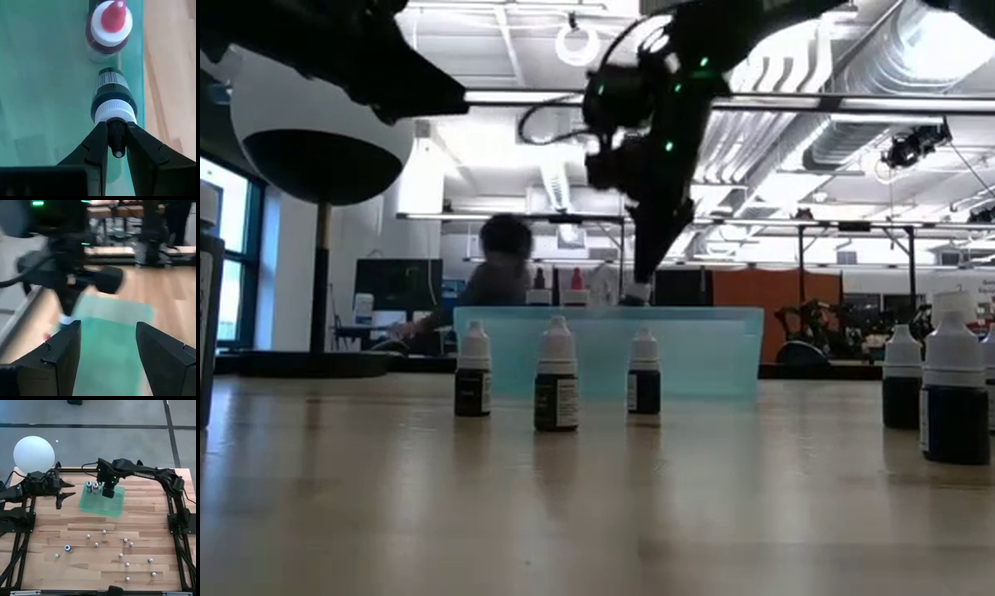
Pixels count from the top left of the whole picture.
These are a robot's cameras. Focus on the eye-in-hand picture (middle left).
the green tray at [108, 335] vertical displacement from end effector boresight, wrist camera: 172 mm down
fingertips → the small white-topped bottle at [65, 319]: 246 mm
